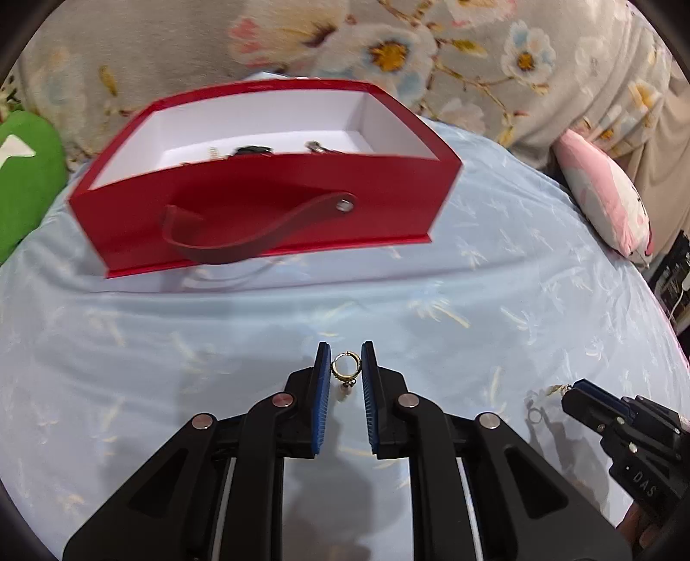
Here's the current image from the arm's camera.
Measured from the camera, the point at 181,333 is 15.4 cm away.
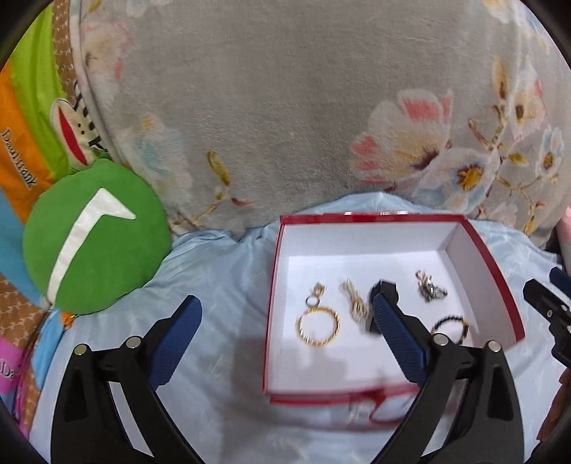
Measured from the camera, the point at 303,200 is 40.2 cm away.
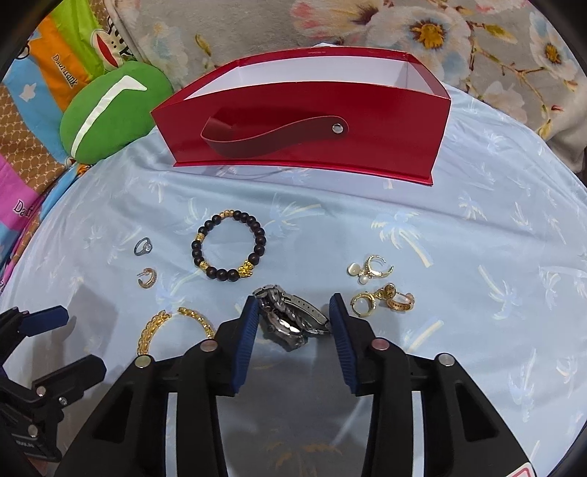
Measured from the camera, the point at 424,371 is 6.5 cm away.
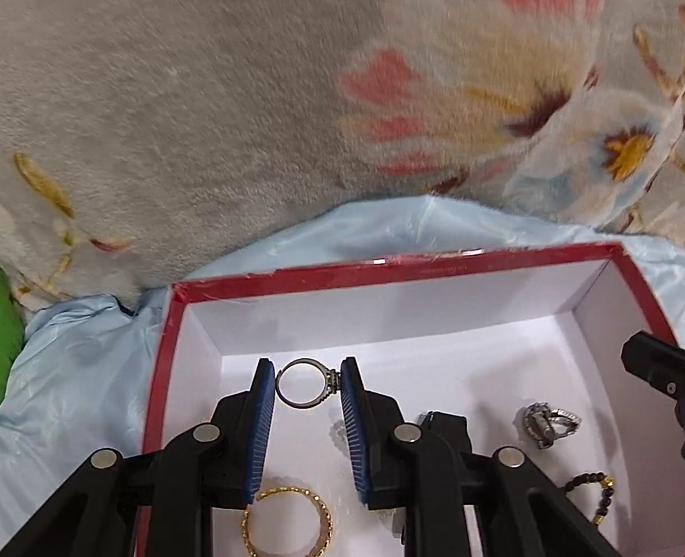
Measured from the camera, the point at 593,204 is 26.6 cm away.
